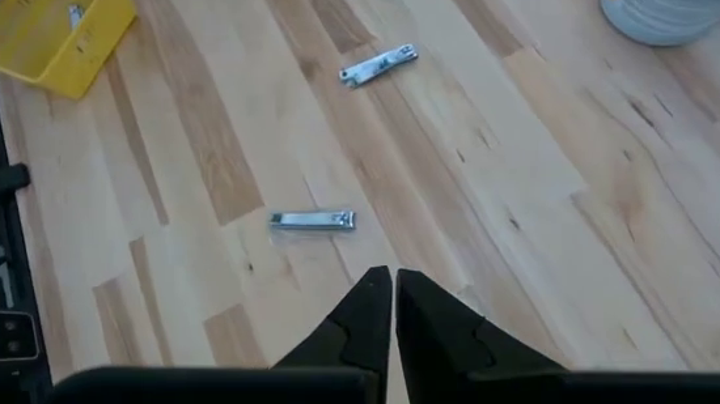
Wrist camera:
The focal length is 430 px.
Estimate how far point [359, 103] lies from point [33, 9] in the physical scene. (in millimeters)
~390 millimeters
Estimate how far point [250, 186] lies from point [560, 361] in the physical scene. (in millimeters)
~302 millimeters
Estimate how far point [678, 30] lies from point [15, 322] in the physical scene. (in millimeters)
~631 millimeters
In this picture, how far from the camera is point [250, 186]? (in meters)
~0.400 meters
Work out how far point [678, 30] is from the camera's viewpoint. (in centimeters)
~37.9 centimeters
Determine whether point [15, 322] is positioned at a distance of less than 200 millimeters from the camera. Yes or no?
No
